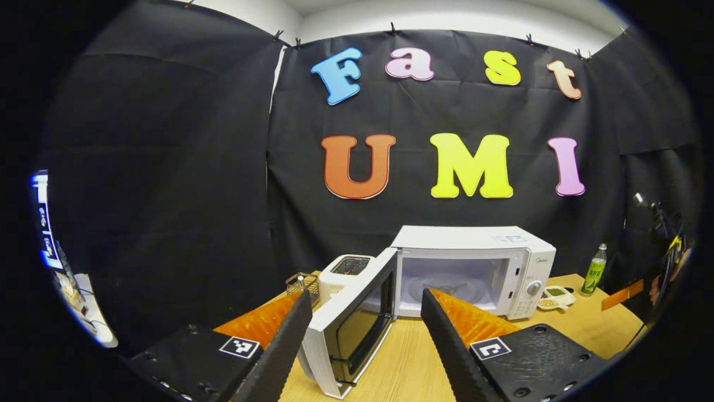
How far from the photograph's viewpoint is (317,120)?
3.016 ft

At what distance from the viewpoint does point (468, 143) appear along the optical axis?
0.792 meters

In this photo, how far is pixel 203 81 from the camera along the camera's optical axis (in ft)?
1.965

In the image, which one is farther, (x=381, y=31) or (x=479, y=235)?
(x=381, y=31)

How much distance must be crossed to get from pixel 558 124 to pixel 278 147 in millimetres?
1276

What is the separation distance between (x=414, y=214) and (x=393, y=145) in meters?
0.325

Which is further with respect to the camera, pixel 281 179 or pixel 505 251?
pixel 281 179

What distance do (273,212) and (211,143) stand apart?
42.9 cm

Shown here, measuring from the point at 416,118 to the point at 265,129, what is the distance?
65.0 cm

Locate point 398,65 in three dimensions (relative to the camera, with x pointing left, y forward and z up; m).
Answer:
(-0.176, 0.846, 0.712)

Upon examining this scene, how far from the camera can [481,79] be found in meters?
0.752

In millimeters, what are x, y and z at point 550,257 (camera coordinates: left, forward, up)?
(-427, 347, -148)

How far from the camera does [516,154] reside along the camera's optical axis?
2.385ft

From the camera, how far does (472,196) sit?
785mm

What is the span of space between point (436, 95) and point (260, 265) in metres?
1.121

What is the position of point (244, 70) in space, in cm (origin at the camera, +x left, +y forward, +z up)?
(51.1, 74.3, 64.4)

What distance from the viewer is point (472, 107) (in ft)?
2.554

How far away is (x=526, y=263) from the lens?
1.228ft

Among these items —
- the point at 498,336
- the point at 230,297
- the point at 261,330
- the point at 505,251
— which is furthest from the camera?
the point at 230,297

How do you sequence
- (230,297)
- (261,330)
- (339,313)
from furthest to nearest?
1. (230,297)
2. (339,313)
3. (261,330)

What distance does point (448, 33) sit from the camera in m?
0.754

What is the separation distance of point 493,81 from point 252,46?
1140 millimetres

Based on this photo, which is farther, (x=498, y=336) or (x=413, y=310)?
(x=413, y=310)
